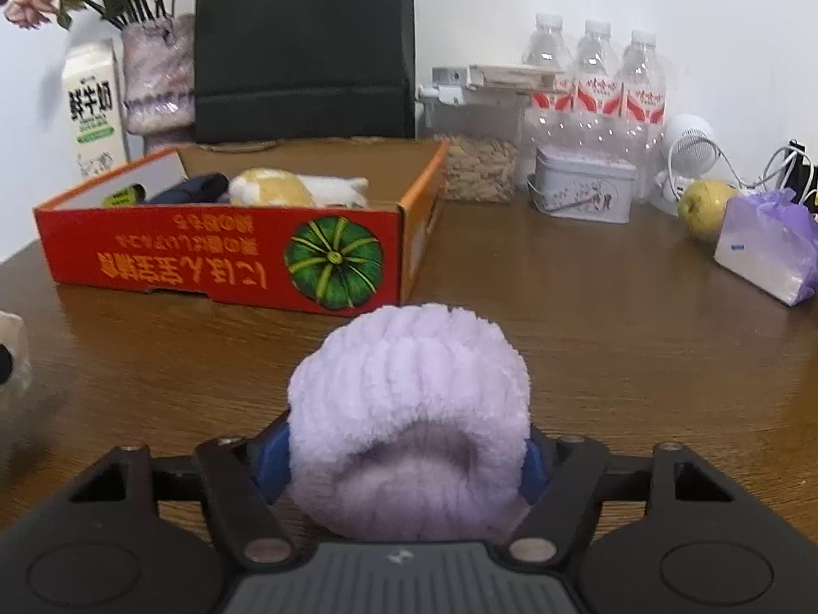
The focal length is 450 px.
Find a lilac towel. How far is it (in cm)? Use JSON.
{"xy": [409, 411], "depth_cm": 10.1}
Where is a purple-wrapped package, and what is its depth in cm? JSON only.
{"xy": [769, 242], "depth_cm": 29.5}
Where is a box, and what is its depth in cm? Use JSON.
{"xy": [227, 253], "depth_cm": 26.2}
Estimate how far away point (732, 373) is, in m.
0.22
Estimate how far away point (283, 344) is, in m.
0.25
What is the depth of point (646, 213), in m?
0.47
